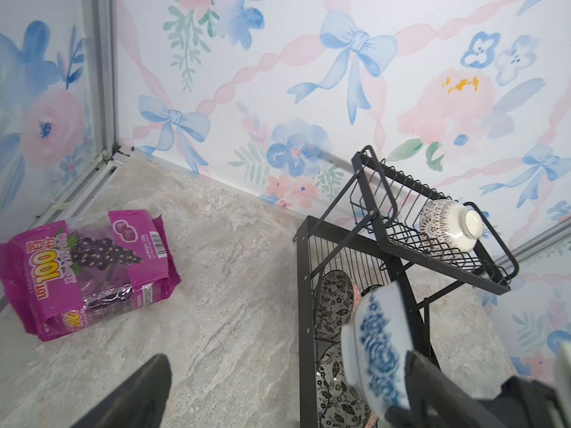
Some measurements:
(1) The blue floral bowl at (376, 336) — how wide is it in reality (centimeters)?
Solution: 5.9 centimeters
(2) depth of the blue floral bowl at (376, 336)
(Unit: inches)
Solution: 7.8 inches
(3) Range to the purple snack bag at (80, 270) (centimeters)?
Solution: 30.2 centimeters
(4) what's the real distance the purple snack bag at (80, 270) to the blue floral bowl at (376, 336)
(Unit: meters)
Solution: 0.344 meters
